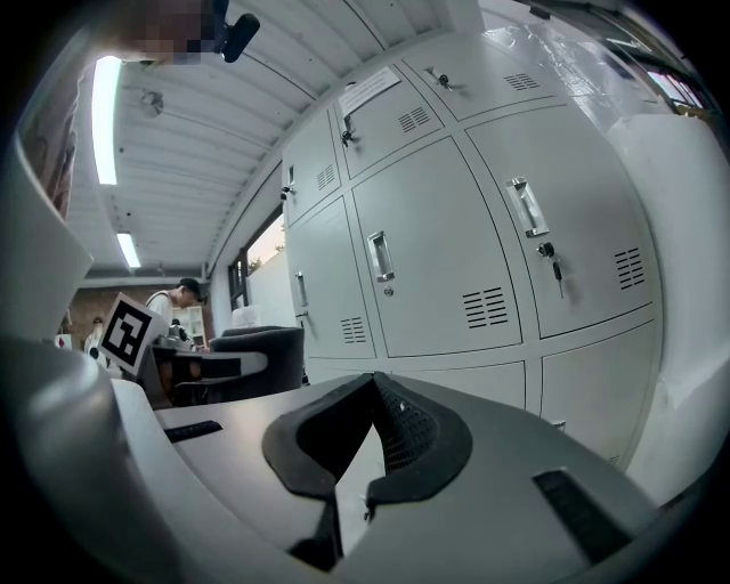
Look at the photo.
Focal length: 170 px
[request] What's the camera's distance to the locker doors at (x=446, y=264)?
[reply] 29.1 centimetres
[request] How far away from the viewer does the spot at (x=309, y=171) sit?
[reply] 49.8 centimetres
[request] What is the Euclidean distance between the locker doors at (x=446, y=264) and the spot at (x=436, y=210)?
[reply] 10.4 centimetres
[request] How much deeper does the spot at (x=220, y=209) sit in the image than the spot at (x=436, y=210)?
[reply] 173.8 centimetres
